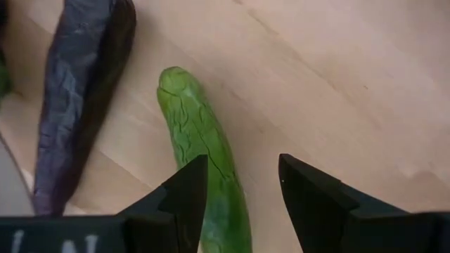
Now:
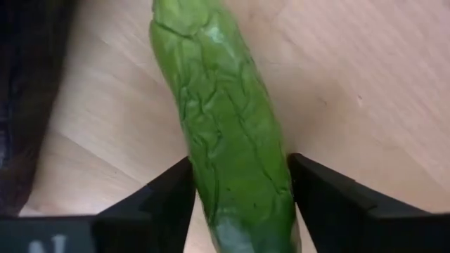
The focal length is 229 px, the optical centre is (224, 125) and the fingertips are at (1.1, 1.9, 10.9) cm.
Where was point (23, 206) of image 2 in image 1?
[66, 205]
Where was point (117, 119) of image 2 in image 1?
[135, 142]
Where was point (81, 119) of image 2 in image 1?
[114, 142]
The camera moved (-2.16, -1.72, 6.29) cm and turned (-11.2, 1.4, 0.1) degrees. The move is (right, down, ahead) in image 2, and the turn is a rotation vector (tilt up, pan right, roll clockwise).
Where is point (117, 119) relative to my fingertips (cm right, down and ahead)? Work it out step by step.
Match in image 1: (135, 142)
Lens distortion: small
Corrected for the turn = (135, 142) rotated by (11.2, -1.4, -0.1) degrees = (128, 97)
Shift in y = 97 − 119 = -22 px
Pixels from centre = 97 − 125 = -28 px
Depth = (focal length × move down − pixels from centre × move ahead) / shift = (229 × (-1.72) − (-28) × 6.29) / (-22) = (-393.88 − (-176.12)) / (-22) = -217.76 / (-22) = 9.9 cm
Right of the camera = (x − centre x) × depth / focal length = (117 − 224) × 9.9 / 229 = -4.6 cm
Down from the camera = (y − centre y) × depth / focal length = (119 − 125) × 9.9 / 229 = -0.3 cm
Offset = (right, down, depth) − fingertips = (-4.6, -0.3, 9.9) − (1.1, 1.9, 10.9) = (-5.7, -2.2, -1.0) cm
Between the fingers? no
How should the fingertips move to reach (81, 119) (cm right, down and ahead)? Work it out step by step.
Match in image 1: (114, 142)
Lens distortion: small
Corrected for the turn = (114, 142) rotated by (11.2, -1.4, -0.1) degrees = (106, 97)
Shift in x = 106 − 81 = 25 px
Pixels from centre = 106 − 224 = -118 px
Depth = (focal length × move right − pixels from centre × move ahead) / shift = (229 × (-2.16) − (-118) × 6.29) / 25 = (-494.64 − (-742.22)) / 25 = 247.58 / 25 = 9.9 cm
Right of the camera = (x − centre x) × depth / focal length = (81 − 224) × 9.9 / 229 = -6.2 cm
Down from the camera = (y − centre y) × depth / focal length = (119 − 125) × 9.9 / 229 = -0.3 cm
Offset = (right, down, depth) − fingertips = (-6.2, -0.3, 9.9) − (1.1, 1.9, 10.9) = (-7.3, -2.2, -1.0) cm
Between the fingers? no
